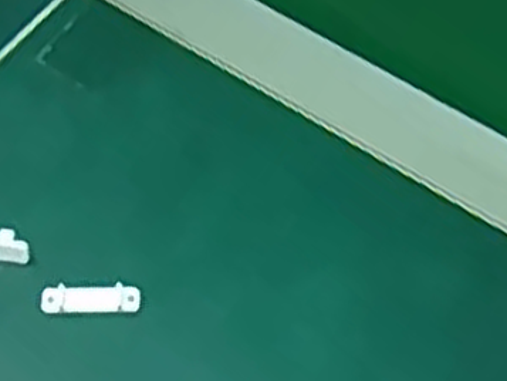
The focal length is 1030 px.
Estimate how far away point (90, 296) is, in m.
0.391
